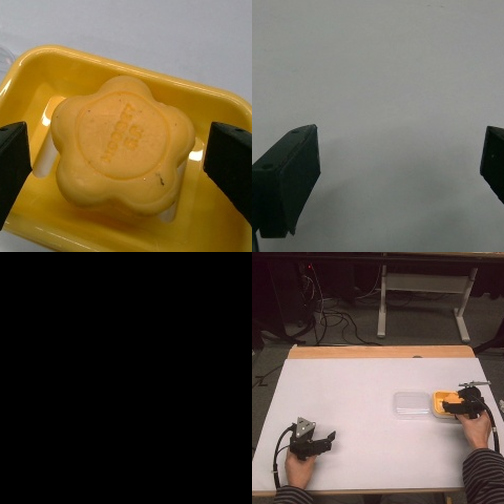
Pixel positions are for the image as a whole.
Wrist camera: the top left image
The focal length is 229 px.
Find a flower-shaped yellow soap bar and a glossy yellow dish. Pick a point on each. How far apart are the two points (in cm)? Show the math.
Flower-shaped yellow soap bar: pixel (122, 146), depth ≈ 9.1 cm
Glossy yellow dish: pixel (33, 63), depth ≈ 12.2 cm
Difference in the image plane ≈ 6.1 cm
Depth difference = 12.2 − 9.1 = 3.1 cm
Straight-line distance = √(difference in the image plane² + depth difference²) = √(6.1² + 3.1²) = 6.8 cm
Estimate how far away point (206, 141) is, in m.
0.128
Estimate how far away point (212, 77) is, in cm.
15.6
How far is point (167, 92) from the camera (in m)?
0.116
